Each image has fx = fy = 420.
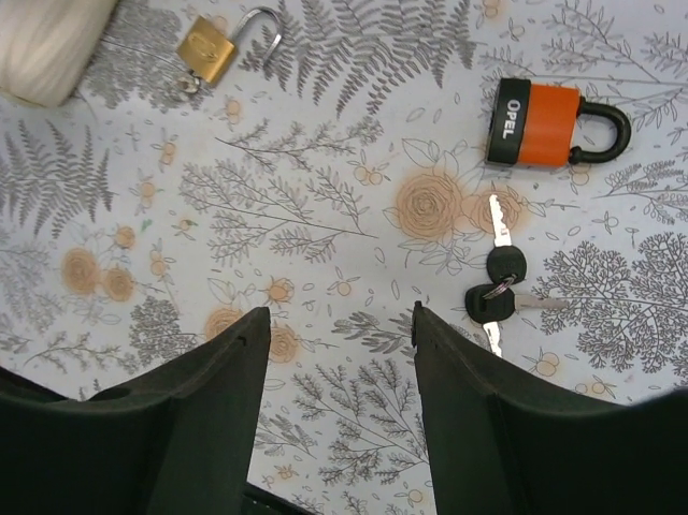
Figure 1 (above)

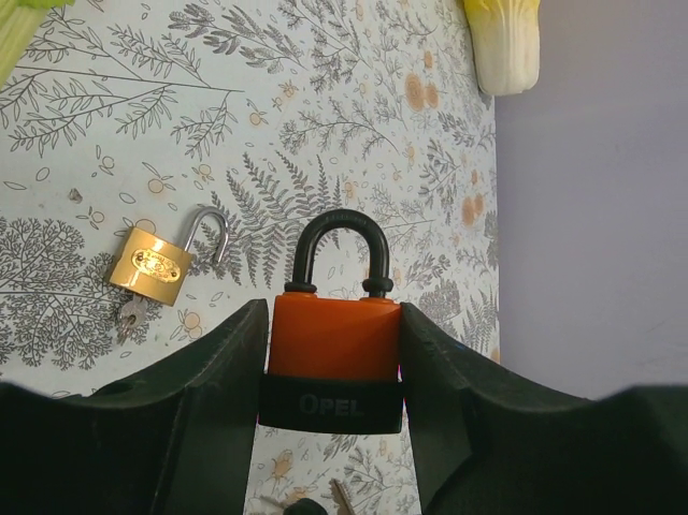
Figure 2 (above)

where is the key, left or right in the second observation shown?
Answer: left
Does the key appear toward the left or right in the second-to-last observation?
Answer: right
